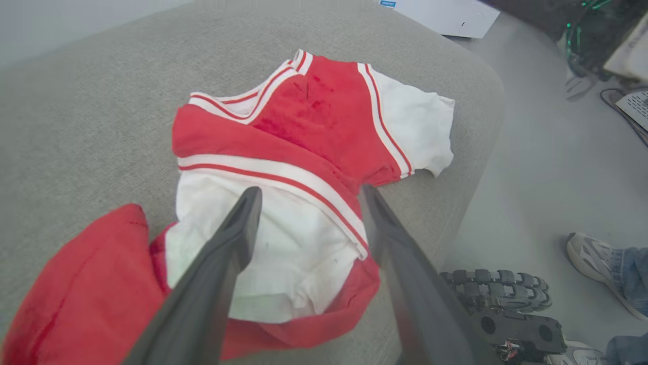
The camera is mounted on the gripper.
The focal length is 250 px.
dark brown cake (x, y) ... Not in this picture.
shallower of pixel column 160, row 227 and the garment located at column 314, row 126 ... Pixel column 160, row 227.
